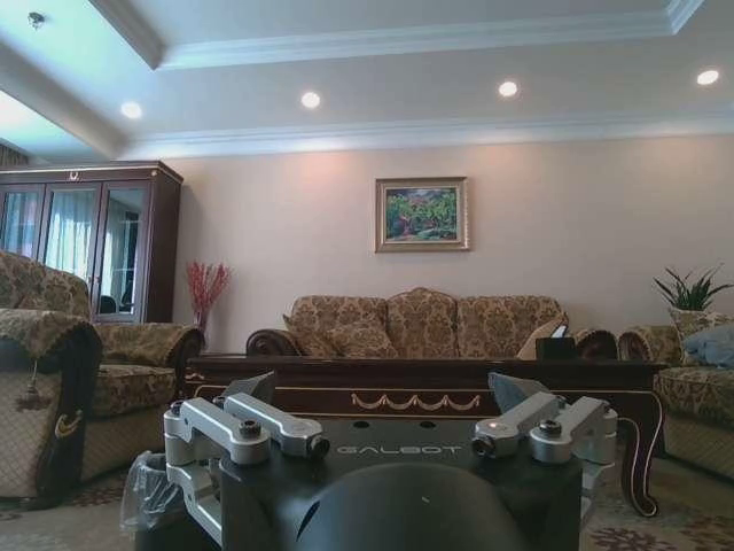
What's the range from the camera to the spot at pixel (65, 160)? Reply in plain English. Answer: I'd say 14.1 ft.
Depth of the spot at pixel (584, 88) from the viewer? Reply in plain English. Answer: Around 11.3 ft.
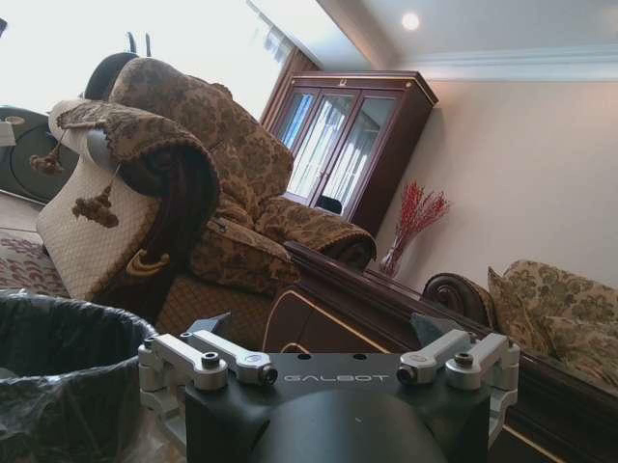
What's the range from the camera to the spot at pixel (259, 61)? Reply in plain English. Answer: I'd say 12.7 ft.
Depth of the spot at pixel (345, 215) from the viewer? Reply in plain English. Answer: Around 9.8 ft.
